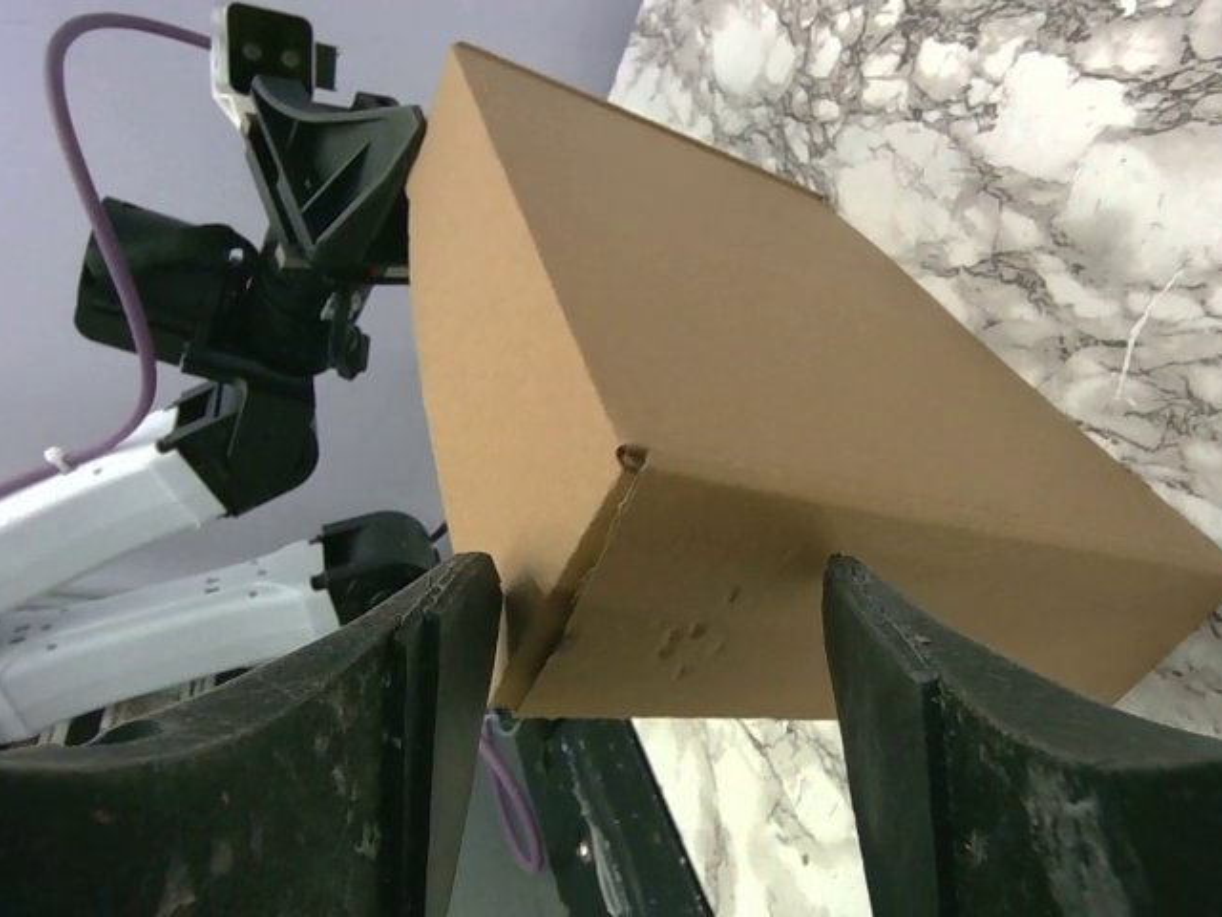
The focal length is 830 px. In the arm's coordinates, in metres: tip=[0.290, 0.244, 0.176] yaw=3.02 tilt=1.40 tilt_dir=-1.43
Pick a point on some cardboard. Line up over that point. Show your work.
Cardboard: at (720, 409)
Going straight down, the gripper lands at: (1148, 647)
Error right in the picture ~ 0.017 m, ignoring height (the point only appears left of the landing spot because of the viewpoint)
Error up in the picture ~ 0.025 m
Picture right, in the arm's axes = (cos(yaw), sin(yaw)) = (cos(3.02), sin(3.02)) = (-0.993, 0.121)
Picture up, in the arm's axes = (-sin(yaw), cos(yaw)) = (-0.121, -0.993)
Move = error right * picture right + error up * picture up = 0.017 * (-0.993, 0.121) + 0.025 * (-0.121, -0.993) = (-0.020, -0.023) m
Goal = tip + move = (0.290, 0.244) + (-0.020, -0.023) = (0.270, 0.221) m
Distance to move = sqrt((-0.020)**2 + (-0.023)**2) = 0.030 m
Already lined up (within 0.02 m)? 0.030 >= 0.02, so no
